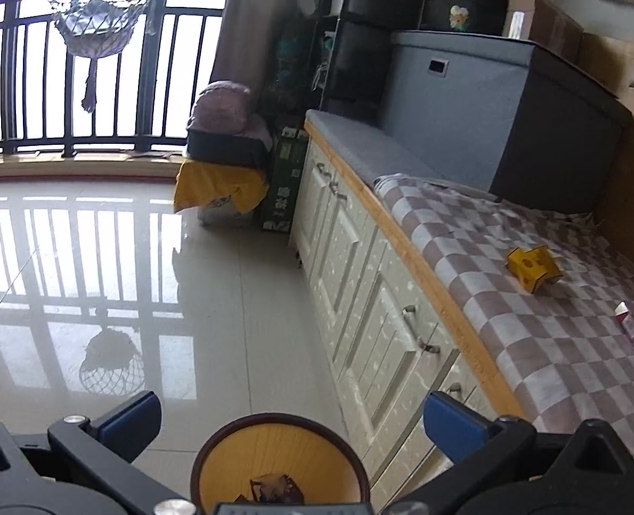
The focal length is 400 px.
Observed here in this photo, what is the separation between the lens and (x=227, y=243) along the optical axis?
1.52 meters

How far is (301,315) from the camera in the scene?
122.8cm

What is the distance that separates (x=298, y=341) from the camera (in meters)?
1.12

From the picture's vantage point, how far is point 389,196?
2.139 ft

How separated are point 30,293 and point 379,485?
1.14 m

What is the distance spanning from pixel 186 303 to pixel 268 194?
612 millimetres

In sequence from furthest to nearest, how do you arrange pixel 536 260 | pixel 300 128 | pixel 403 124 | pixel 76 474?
pixel 300 128 > pixel 403 124 > pixel 536 260 > pixel 76 474

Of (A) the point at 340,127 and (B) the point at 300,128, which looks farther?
(B) the point at 300,128

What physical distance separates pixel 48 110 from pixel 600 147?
2.35 m

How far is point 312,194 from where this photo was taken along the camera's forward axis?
1305mm

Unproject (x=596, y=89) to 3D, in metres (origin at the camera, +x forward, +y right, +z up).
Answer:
(0.638, 0.597, 0.376)

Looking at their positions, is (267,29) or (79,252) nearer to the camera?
(79,252)

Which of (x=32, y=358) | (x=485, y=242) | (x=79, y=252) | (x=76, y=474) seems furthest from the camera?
(x=79, y=252)

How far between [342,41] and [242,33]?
63.7 cm

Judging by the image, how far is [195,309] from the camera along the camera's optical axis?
1.14 m

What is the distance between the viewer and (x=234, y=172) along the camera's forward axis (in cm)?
145.2

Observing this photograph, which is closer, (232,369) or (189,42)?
(232,369)

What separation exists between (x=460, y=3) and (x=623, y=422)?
3.664ft

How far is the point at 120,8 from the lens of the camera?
3.822 feet

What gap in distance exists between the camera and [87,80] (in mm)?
1194

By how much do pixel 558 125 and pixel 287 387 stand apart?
2.887ft

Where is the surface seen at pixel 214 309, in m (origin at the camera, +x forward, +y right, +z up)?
(1.161, -0.308, -0.155)

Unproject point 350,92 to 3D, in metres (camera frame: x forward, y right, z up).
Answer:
(1.337, 0.126, 0.594)
